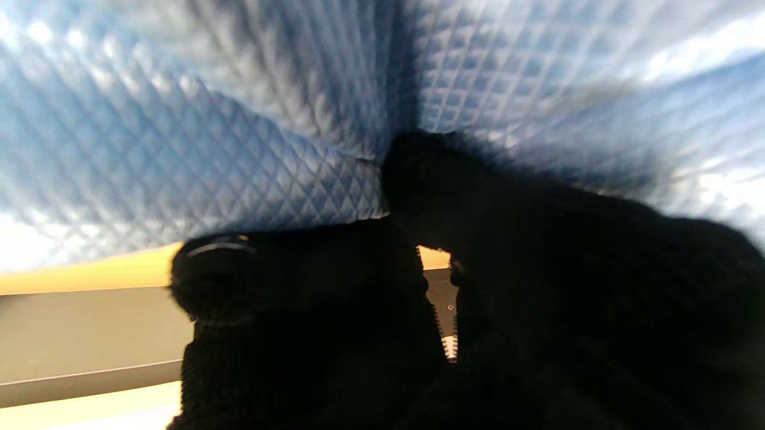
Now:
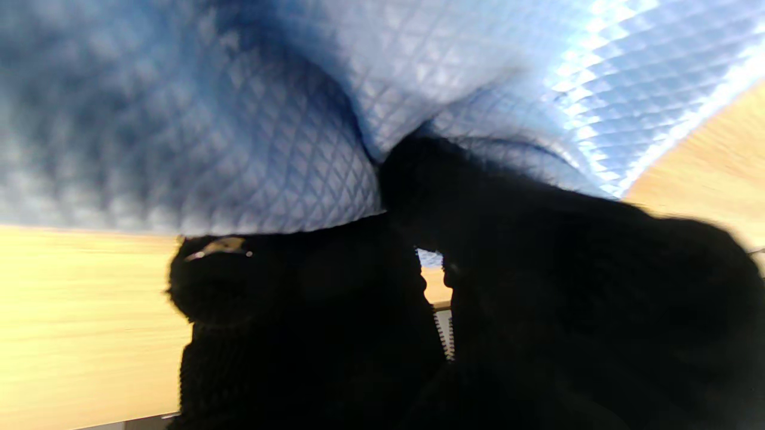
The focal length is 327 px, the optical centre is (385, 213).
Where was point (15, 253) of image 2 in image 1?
out of view
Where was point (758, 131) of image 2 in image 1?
out of view
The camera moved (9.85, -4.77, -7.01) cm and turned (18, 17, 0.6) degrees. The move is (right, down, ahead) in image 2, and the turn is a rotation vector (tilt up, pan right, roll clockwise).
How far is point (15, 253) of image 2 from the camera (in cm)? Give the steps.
Match in image 1: out of view, so can't triangulate
Depth ≈ 9.4 cm
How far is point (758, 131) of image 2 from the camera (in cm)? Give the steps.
Match in image 1: out of view, so can't triangulate
Depth ≈ 13.4 cm
